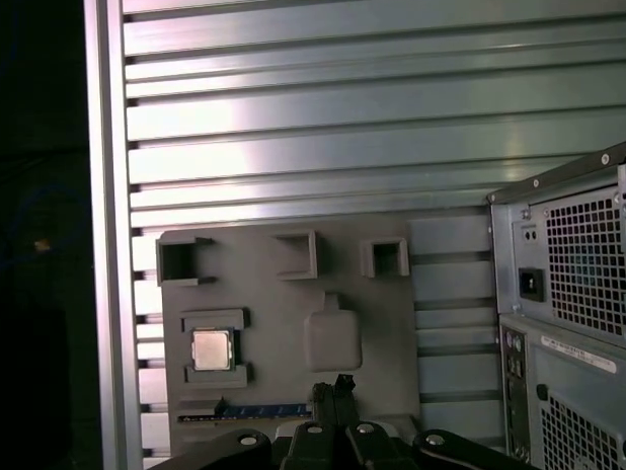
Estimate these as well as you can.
farther from viewpoint the point at (x=68, y=374) vs the point at (x=385, y=108) ... point at (x=68, y=374)
distance from camera to the point at (x=130, y=30) (mm) ... 375
distant one of the point at (x=494, y=156), the point at (x=11, y=58) ... point at (x=11, y=58)
the point at (x=158, y=310) range from camera (mm) ... 361
the point at (x=23, y=232) camera depth (mm) ... 1268
direct distance the point at (x=494, y=156)–the point at (x=130, y=30) (mm) ... 353
